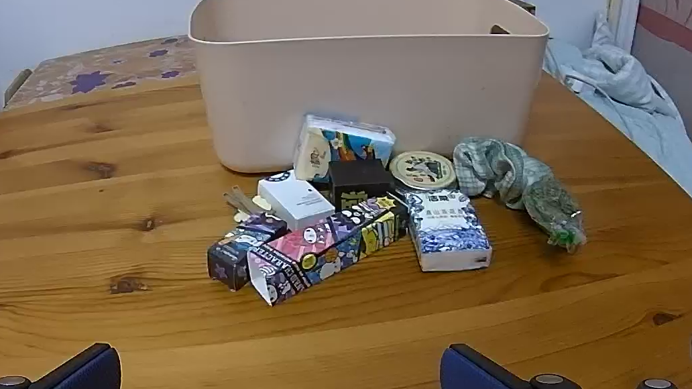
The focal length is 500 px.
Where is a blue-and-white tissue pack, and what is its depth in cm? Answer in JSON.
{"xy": [450, 239], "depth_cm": 30.4}
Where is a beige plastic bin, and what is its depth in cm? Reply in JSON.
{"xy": [410, 58], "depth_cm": 33.4}
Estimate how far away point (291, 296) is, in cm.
30.6
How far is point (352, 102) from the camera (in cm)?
36.0
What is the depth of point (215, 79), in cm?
35.4
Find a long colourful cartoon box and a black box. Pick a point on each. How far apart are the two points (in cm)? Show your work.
Long colourful cartoon box: pixel (283, 266), depth ≈ 29.5 cm
Black box: pixel (357, 182), depth ≈ 34.3 cm
Gap in the image plane ≈ 7.5 cm
Depth gap = 34.3 − 29.5 = 4.8 cm
Total distance = √(gap in the image plane² + depth gap²) = √(7.5² + 4.8²) = 8.9 cm
